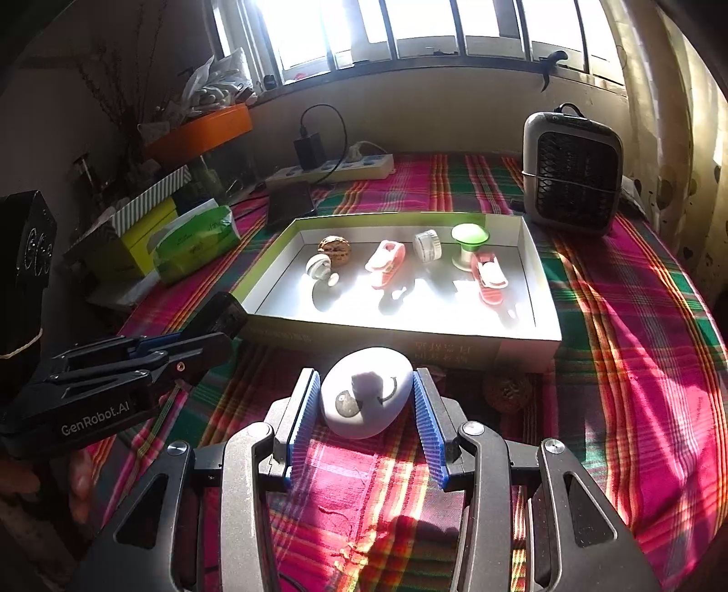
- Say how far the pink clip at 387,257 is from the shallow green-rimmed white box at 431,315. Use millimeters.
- Approximately 62 mm.
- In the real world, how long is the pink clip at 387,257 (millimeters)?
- Approximately 43 mm.
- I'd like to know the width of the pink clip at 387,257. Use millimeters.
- Approximately 25 mm.
